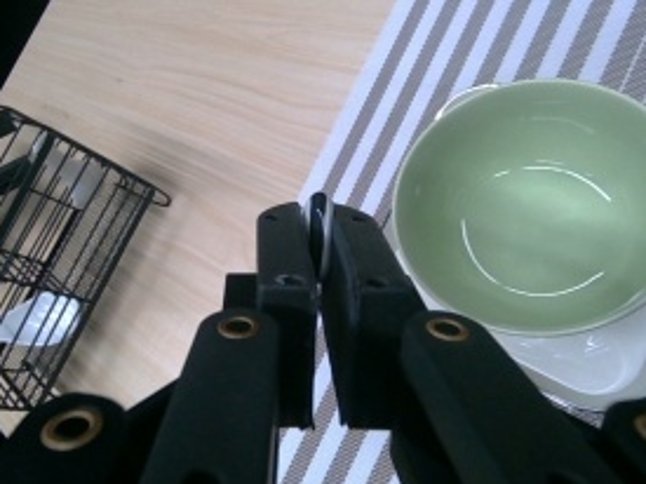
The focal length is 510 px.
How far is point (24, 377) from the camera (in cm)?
45.6
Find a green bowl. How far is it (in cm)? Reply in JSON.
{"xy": [546, 200], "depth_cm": 27.5}
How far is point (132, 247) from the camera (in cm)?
44.6
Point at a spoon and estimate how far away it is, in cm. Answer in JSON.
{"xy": [38, 323], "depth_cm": 40.1}
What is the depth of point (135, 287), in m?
0.429
